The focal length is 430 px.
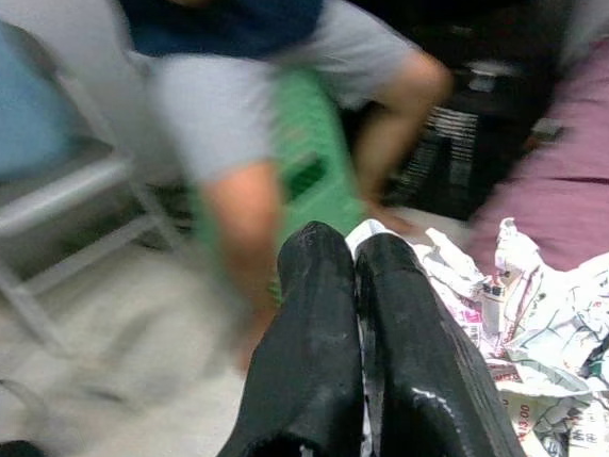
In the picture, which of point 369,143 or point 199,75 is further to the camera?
point 369,143

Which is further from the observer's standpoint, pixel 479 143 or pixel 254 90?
pixel 479 143

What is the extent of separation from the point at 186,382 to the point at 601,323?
0.97 meters

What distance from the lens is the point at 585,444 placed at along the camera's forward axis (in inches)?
4.01

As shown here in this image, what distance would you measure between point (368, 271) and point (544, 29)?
1.09 m

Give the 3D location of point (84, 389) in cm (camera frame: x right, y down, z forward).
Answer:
(-50.0, 36.6, 99.9)

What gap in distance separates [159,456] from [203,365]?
0.653ft

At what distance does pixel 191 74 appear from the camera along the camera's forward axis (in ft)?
2.35

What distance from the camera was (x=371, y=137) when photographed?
101.9cm

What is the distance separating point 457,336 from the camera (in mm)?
63

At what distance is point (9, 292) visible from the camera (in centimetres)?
104.2

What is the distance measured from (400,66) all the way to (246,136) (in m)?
0.40

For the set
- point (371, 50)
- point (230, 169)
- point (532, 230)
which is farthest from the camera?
point (371, 50)

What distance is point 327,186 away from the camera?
3.364 feet

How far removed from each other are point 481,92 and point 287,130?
45.4 cm

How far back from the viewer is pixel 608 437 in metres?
0.10

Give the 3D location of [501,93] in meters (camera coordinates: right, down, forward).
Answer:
(0.445, -0.305, 0.961)

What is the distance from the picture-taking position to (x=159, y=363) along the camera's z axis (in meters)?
1.02

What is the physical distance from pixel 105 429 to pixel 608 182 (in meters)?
1.00

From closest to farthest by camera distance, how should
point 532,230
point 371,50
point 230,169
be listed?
point 532,230
point 230,169
point 371,50

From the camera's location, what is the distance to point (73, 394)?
99.3cm

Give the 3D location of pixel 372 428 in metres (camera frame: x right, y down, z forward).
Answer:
(0.010, 0.030, 0.065)
